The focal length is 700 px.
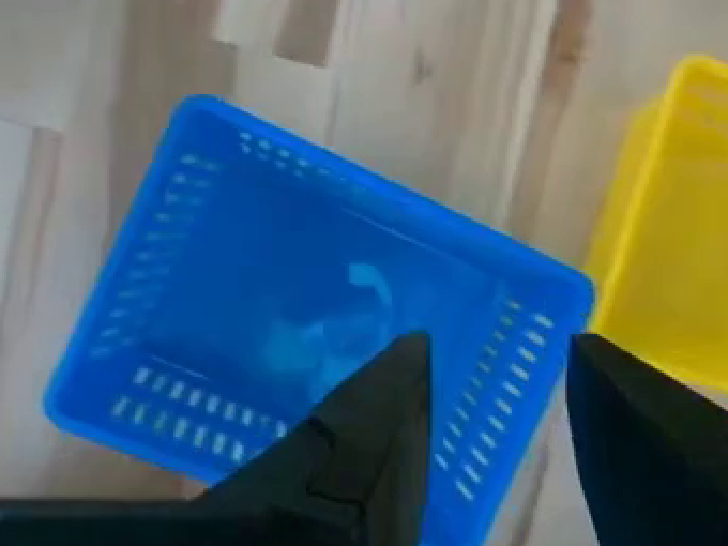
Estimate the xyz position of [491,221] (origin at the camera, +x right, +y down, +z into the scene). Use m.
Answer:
(0.055, -0.022, 0.294)

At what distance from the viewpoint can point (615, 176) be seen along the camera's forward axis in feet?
0.961

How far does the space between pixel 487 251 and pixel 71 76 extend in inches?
6.68

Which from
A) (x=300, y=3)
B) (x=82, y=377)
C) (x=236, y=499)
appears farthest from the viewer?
(x=300, y=3)

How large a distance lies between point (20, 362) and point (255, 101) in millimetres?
135

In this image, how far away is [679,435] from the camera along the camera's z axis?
2.69 inches

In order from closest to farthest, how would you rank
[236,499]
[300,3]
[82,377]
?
[236,499]
[82,377]
[300,3]

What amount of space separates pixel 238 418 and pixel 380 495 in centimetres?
22.3

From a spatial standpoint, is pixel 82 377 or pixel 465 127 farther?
pixel 465 127

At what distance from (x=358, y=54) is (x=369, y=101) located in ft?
0.063

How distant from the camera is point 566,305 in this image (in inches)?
9.79

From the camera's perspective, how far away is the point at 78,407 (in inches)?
9.23

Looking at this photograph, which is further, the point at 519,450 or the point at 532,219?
the point at 532,219

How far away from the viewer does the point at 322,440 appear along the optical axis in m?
0.071

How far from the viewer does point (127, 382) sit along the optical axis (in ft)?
0.863

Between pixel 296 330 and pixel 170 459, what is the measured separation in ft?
0.245

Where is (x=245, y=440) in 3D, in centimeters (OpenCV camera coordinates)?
(-4.3, 6.2, 26.6)

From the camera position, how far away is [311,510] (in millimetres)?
57

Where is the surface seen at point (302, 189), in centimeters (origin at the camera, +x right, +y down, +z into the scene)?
(-2.3, -3.3, 27.8)

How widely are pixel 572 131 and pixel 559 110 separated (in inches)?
0.43

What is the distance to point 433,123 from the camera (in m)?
0.286

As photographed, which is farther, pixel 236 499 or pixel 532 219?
pixel 532 219

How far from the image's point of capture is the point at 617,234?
0.251 meters
